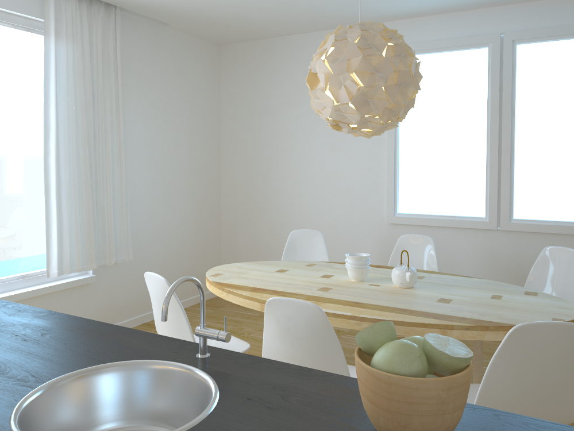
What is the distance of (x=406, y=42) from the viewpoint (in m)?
4.39

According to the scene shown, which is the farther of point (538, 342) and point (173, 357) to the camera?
point (538, 342)

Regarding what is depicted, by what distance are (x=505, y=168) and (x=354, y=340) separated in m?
1.84

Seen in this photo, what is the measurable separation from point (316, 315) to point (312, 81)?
1336 mm

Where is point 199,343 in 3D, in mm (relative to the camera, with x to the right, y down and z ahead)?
(-220, 322, 1303)

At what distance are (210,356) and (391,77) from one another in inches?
70.9

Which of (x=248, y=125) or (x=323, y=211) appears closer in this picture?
(x=323, y=211)

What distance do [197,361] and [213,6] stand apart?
3.43 metres

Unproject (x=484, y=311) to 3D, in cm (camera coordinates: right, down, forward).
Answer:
(95, 46, 248)

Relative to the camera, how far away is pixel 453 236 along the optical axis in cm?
435

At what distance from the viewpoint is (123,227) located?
4265mm

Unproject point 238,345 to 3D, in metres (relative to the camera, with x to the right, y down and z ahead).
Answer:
(-0.26, 0.69, 2.76)

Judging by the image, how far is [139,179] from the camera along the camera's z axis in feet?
14.7

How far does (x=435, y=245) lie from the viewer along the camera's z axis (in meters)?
4.43

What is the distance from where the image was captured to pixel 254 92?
5.21 metres

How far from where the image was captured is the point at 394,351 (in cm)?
87

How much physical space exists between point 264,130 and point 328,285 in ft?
8.52

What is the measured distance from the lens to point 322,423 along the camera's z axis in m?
0.98

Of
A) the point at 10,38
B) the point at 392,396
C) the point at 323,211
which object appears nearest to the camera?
the point at 392,396

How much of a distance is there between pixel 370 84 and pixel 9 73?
2563 mm

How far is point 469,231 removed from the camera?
4.28 m

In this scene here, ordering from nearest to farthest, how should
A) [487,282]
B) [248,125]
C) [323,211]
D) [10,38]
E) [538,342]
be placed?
1. [538,342]
2. [487,282]
3. [10,38]
4. [323,211]
5. [248,125]

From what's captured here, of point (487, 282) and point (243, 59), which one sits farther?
point (243, 59)
